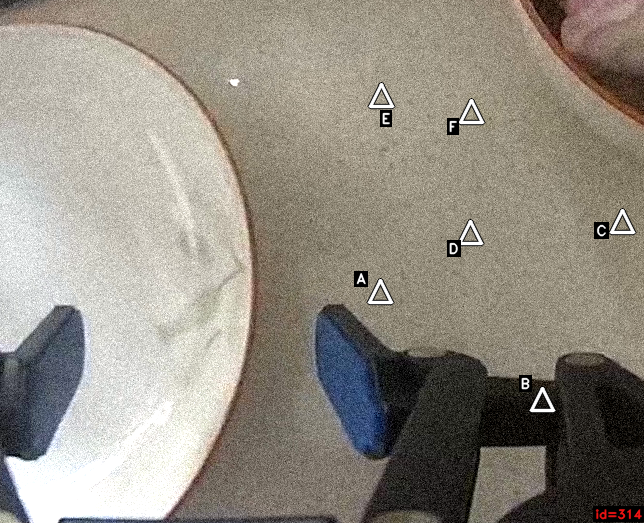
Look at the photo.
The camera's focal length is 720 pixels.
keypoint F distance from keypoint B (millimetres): 143
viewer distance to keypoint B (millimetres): 93
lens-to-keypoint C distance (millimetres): 204
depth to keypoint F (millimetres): 219
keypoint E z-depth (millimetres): 225
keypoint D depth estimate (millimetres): 211
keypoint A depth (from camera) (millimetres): 211
